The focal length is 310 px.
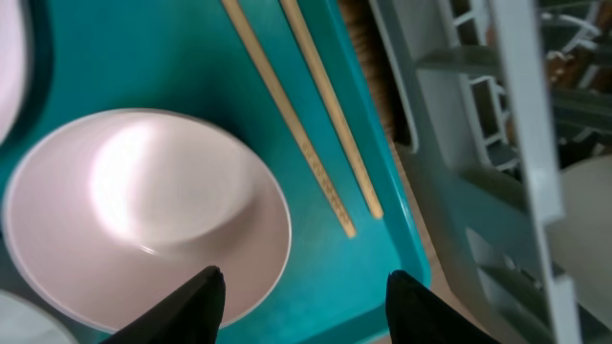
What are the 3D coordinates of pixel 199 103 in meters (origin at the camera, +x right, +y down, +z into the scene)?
(-0.057, -0.037, 0.164)

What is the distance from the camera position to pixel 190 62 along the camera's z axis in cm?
15.5

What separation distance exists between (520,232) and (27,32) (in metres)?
0.221

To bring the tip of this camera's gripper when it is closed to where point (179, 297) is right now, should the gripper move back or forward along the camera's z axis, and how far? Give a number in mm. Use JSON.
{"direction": "back", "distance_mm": 24}

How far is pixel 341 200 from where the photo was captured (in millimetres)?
197

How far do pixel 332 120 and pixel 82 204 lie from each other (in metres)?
0.138

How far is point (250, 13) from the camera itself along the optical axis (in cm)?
15.1

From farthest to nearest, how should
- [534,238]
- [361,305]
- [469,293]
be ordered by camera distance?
1. [361,305]
2. [469,293]
3. [534,238]

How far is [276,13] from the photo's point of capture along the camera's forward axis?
0.152 metres

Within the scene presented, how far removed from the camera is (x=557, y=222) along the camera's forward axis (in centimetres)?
10.0

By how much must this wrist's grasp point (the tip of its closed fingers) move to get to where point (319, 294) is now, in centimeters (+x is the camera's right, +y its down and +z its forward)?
(1.0, 5.5, 13.0)

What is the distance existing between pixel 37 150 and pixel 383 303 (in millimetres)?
230

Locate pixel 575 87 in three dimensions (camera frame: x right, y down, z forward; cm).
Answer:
(15.8, -5.0, 18.1)

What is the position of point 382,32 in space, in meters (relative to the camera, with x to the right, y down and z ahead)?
(0.033, -0.061, 0.133)

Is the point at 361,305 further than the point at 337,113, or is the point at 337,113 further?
the point at 361,305

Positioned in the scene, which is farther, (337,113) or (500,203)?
(337,113)

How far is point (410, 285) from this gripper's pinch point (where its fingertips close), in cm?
3.2

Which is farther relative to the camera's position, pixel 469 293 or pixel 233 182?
pixel 469 293

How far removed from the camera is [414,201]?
0.685ft

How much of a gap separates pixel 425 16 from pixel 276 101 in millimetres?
84

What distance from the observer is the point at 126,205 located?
174 mm

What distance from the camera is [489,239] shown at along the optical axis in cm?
13.9

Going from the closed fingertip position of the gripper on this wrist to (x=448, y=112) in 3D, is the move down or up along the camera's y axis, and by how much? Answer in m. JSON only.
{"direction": "up", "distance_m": 0.059}

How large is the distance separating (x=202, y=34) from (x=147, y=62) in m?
0.031

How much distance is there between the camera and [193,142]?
0.549ft

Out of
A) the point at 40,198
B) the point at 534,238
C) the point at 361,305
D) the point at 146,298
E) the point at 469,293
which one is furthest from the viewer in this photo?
the point at 361,305
